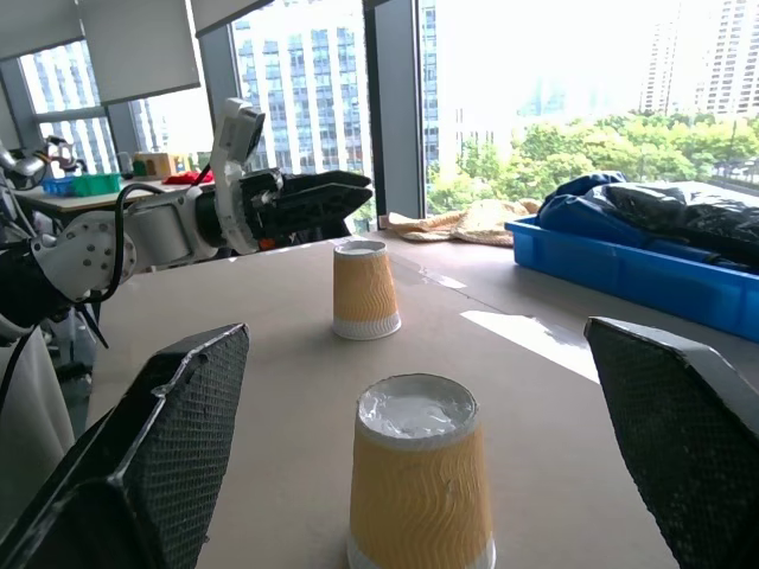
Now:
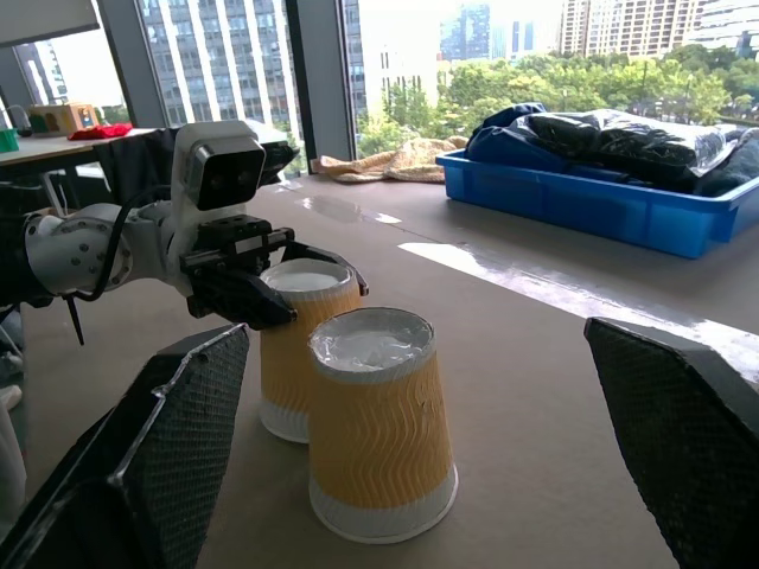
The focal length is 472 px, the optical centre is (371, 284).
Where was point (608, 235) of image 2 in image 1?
[693, 318]
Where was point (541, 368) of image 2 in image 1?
[610, 474]
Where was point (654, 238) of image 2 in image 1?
[747, 327]
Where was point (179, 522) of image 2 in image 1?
on the gripper
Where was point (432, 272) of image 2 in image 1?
[494, 346]
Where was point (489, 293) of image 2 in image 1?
[555, 377]
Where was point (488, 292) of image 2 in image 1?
[553, 375]
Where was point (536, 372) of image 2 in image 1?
[604, 479]
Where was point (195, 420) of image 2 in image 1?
on the gripper
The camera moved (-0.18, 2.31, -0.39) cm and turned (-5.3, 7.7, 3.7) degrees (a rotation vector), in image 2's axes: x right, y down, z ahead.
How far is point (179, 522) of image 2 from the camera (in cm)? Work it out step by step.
In image 1: it moves with the camera, so can't triangulate
Depth ~ 6.8 cm
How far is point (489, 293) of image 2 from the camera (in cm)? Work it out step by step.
In image 1: (555, 377)
Lens distortion: small
Corrected for the turn = (555, 377) rotated by (5.3, -7.7, -3.7) degrees = (487, 320)
Shift in y = 320 - 293 = 27 px
Pixels from centre = 320 - 284 = 36 px
Depth = (focal length * move down - pixels from centre * move ahead) / shift = (472 * 2.31 - 36 * (-0.39)) / 27 = (1090.32 - (-14.04)) / 27 = 1104.36 / 27 = 40.9 cm
